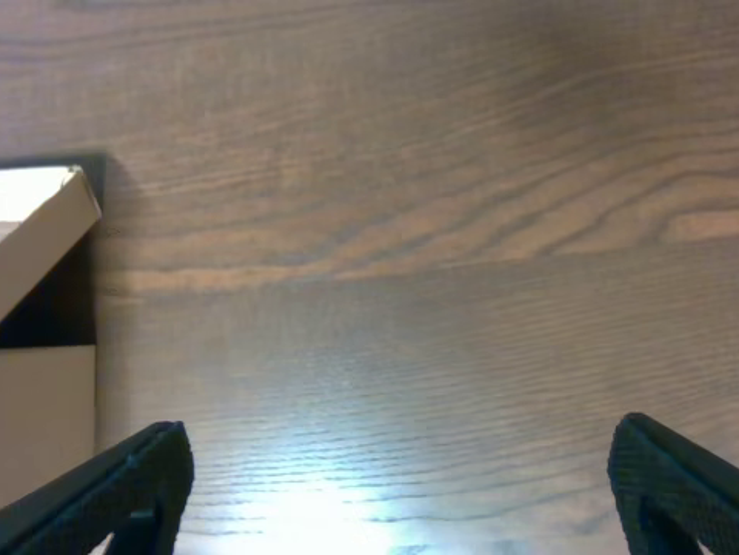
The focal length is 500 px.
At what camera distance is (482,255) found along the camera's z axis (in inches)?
13.12

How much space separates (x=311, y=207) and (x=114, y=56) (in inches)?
7.92

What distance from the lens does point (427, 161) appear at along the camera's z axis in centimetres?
34.5

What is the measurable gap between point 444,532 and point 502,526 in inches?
1.51

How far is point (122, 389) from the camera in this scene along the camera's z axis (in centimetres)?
37.3

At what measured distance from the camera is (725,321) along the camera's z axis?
0.303 meters

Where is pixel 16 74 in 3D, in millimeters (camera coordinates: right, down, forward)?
(-280, -161, 408)

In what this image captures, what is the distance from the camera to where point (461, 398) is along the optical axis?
32.9 centimetres

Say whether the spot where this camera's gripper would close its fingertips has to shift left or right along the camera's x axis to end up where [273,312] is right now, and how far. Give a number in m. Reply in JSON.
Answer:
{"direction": "left", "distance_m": 0.072}

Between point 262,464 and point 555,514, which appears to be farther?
point 262,464

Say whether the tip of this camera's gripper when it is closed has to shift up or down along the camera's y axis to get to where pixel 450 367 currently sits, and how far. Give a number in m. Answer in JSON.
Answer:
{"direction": "down", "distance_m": 0.026}

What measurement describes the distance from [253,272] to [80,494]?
0.980ft

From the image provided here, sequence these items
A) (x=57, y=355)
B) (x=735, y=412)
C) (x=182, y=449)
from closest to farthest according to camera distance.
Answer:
1. (x=182, y=449)
2. (x=735, y=412)
3. (x=57, y=355)

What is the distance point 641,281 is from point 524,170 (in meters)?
0.105

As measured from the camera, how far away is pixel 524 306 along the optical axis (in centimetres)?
32.6

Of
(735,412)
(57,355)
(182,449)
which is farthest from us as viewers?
(57,355)

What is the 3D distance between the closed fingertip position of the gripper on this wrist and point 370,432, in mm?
254

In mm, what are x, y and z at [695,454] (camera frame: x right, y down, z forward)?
(49, 26, 72)

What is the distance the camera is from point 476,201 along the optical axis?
0.337 metres

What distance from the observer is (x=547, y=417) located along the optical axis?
318 millimetres

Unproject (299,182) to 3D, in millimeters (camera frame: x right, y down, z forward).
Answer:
(-49, -68, 360)

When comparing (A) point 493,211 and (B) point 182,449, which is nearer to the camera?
(B) point 182,449

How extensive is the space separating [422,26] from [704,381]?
30.4 centimetres

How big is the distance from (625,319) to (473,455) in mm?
133

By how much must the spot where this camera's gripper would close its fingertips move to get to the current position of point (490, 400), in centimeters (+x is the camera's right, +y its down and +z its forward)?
(7.5, 4.6, 23.1)

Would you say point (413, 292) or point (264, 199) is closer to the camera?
point (413, 292)

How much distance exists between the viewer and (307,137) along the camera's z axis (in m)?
0.362
